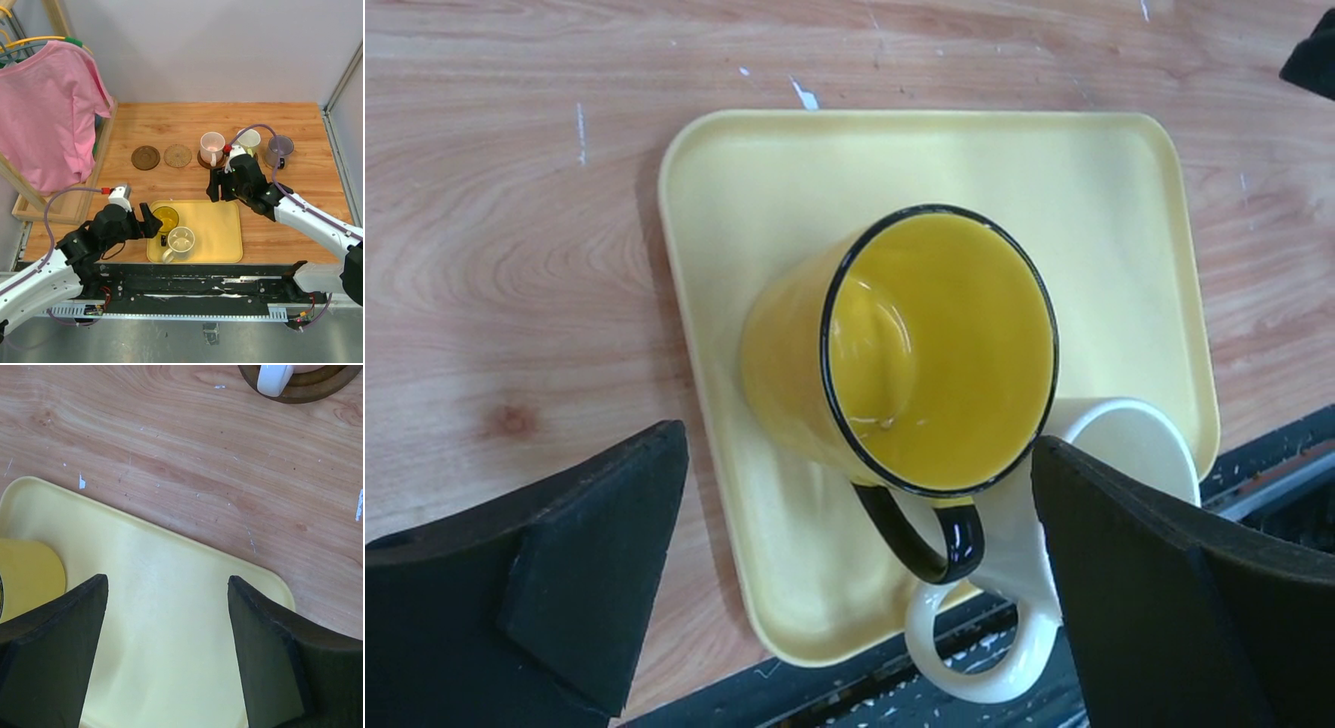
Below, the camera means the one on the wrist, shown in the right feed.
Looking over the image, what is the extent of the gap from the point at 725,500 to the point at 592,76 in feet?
0.53

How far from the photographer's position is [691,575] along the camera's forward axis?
22.4 cm

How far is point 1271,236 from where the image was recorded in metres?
0.43

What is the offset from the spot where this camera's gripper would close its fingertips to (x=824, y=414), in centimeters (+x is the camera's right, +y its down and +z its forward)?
(-0.9, -0.6, 1.4)

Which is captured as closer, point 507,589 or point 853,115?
point 507,589

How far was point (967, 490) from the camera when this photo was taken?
0.18 meters

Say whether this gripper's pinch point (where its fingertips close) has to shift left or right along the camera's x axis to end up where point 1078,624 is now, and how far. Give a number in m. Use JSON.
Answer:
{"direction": "right", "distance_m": 0.044}

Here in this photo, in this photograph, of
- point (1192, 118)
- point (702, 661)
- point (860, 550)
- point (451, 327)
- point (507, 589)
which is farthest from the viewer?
point (1192, 118)

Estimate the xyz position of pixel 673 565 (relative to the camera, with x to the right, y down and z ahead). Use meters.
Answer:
(-0.070, 0.073, 0.221)

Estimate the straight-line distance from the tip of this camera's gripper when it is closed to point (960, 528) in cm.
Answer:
6.0

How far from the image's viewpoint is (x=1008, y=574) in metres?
0.20

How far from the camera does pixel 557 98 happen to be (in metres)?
0.21

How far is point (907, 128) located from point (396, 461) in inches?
9.28

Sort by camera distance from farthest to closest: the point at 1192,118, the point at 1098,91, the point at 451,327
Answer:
1. the point at 1192,118
2. the point at 1098,91
3. the point at 451,327

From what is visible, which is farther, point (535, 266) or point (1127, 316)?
point (1127, 316)

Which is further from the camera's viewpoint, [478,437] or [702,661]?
[702,661]

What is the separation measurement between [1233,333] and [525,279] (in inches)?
16.42

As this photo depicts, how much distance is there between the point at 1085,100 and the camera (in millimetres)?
335

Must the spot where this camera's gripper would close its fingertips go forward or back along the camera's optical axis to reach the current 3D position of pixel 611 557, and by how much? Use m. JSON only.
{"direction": "back", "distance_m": 0.043}

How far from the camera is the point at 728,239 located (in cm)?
23.2

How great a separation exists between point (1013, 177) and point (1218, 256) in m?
0.18

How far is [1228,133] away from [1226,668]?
0.44m

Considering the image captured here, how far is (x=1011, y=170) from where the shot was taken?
304 mm

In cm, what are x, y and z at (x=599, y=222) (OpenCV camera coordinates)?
(-9.4, -5.3, 21.2)

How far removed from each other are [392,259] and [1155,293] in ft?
1.21

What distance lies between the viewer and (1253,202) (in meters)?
0.41

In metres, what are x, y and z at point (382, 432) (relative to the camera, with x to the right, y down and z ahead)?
(-0.147, 0.020, 0.180)
